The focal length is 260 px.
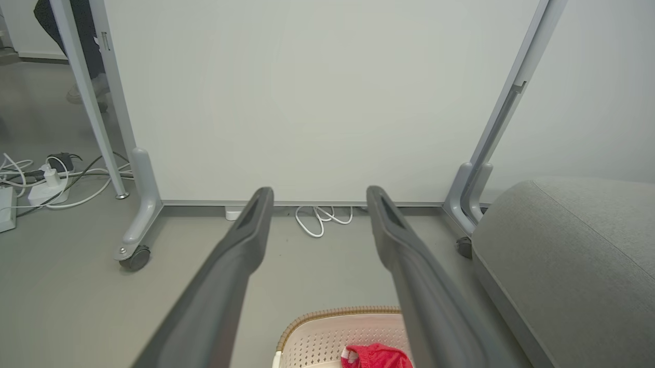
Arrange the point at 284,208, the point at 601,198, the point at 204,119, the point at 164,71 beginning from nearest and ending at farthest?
1. the point at 601,198
2. the point at 164,71
3. the point at 204,119
4. the point at 284,208

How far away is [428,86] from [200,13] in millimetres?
553

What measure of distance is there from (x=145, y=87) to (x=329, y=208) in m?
0.630

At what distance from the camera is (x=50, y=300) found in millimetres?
527

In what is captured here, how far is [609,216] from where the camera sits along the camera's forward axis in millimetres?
415

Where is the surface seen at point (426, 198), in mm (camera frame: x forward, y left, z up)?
(867, -339, -49)

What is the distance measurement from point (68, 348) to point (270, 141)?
23.36 inches

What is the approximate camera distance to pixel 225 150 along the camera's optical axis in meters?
0.669

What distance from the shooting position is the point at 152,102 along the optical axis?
1.901ft

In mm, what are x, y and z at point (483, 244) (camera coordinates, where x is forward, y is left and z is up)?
(620, -384, -149)

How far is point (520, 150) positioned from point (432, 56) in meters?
0.466

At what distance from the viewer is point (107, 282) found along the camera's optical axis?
0.583m

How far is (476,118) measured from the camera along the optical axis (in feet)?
2.361

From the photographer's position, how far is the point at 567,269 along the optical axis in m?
0.419

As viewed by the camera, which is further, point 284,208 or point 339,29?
point 284,208

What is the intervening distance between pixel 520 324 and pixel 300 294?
0.473 meters

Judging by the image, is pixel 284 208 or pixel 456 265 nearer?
pixel 456 265

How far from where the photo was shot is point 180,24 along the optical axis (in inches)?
19.77

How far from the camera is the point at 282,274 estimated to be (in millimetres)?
665

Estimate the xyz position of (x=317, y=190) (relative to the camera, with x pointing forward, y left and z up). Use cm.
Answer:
(78.5, 2.8, -2.1)

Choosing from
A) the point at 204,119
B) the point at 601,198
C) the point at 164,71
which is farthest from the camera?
the point at 204,119

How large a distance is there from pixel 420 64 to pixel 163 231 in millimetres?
836

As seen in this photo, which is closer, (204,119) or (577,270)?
(577,270)
